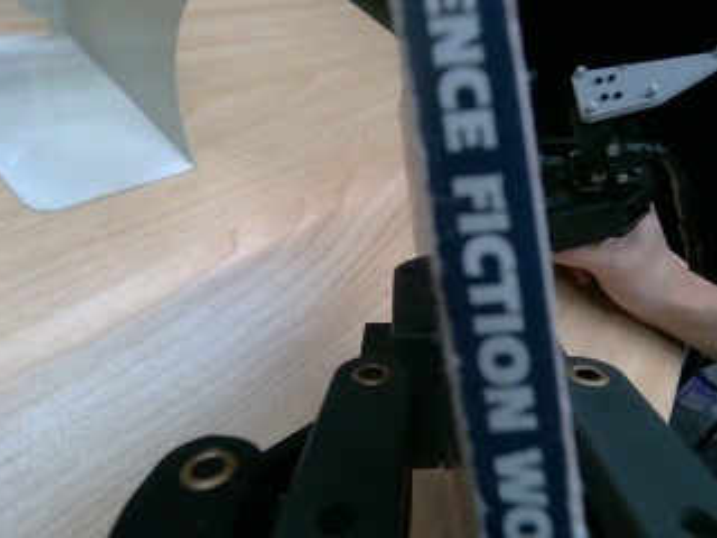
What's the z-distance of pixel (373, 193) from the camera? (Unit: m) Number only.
0.338
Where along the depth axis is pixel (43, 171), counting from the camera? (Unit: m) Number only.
0.256
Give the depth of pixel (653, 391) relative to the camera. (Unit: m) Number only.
0.307
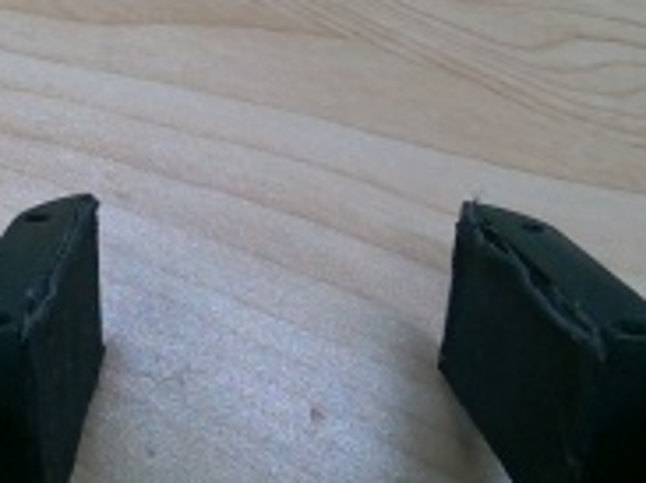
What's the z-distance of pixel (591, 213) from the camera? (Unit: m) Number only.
0.132
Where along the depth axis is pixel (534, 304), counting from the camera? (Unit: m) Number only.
0.079
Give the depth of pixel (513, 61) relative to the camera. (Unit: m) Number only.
0.151
